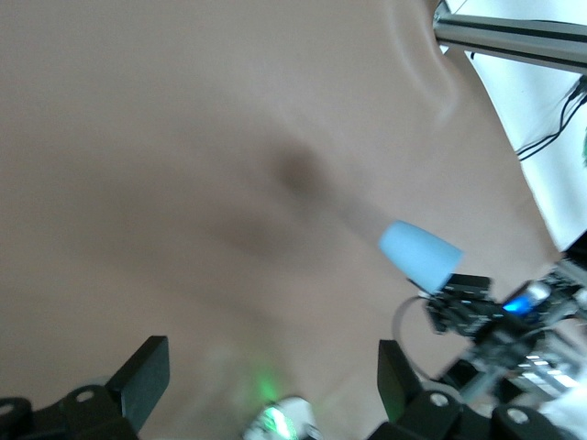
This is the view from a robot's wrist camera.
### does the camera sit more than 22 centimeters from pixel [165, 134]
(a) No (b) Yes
(b) Yes

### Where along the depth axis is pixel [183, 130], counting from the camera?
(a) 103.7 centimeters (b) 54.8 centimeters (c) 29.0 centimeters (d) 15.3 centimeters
(b) 54.8 centimeters

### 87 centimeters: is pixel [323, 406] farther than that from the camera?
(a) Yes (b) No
(a) Yes

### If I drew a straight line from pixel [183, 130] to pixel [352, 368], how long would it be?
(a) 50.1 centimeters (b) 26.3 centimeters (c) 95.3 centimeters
(c) 95.3 centimeters

